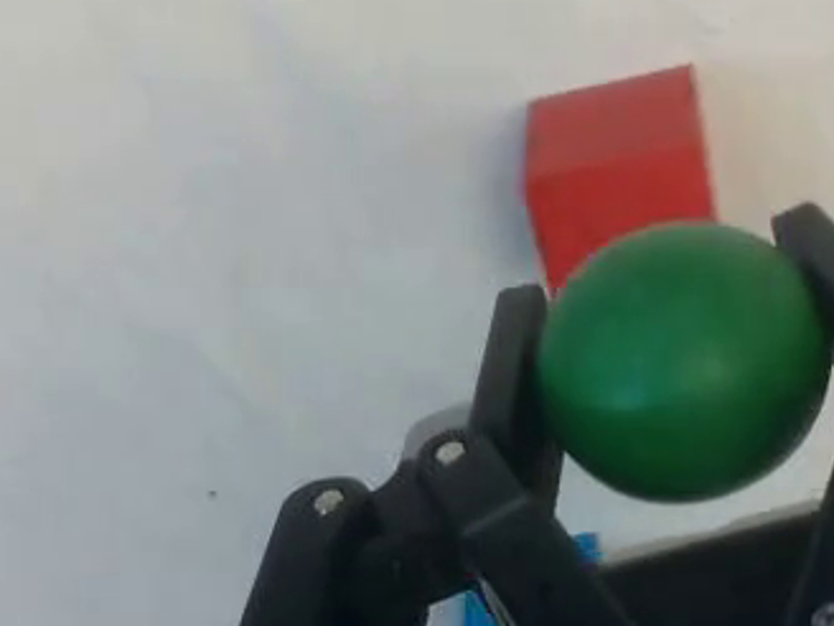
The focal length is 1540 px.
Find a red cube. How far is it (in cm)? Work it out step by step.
Pixel: (614, 148)
Endpoints: (528, 199), (704, 159)
Apparent span = √((704 - 528)² + (199 - 159)²) = 180 px
Real span ≈ 4.8 cm
Depth = focal length × real span / apparent span = 1540 × 4.8 / 180 = 41.1 cm
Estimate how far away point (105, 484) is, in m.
0.56
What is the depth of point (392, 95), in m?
0.46
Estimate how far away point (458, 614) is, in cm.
59.0
